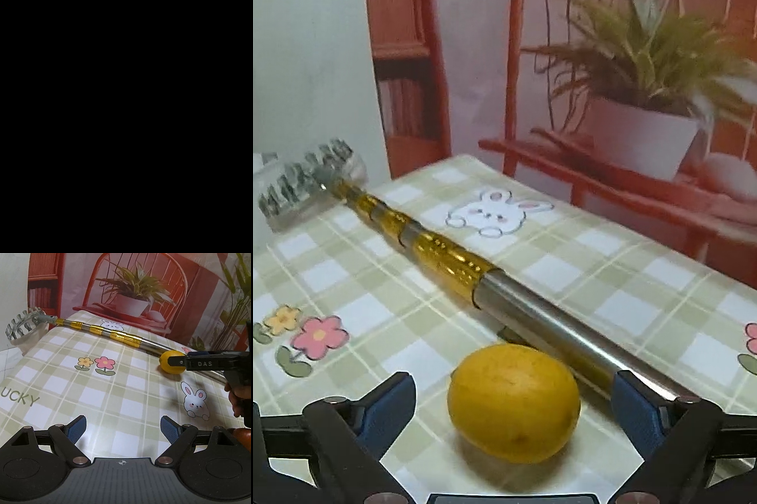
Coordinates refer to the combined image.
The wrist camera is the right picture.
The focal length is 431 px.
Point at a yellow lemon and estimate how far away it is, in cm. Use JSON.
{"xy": [514, 403], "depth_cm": 17.0}
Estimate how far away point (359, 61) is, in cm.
105.9
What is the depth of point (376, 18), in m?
0.635
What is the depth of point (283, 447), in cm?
7.7
